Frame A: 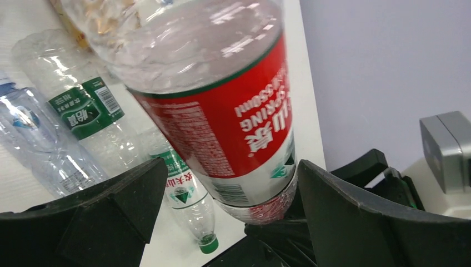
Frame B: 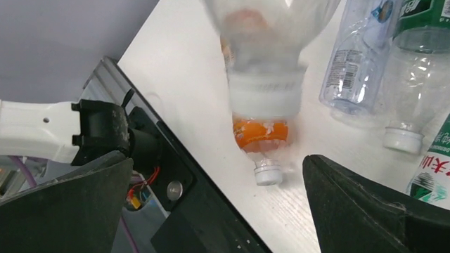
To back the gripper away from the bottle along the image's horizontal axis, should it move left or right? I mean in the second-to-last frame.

right

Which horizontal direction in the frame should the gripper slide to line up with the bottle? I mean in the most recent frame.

right

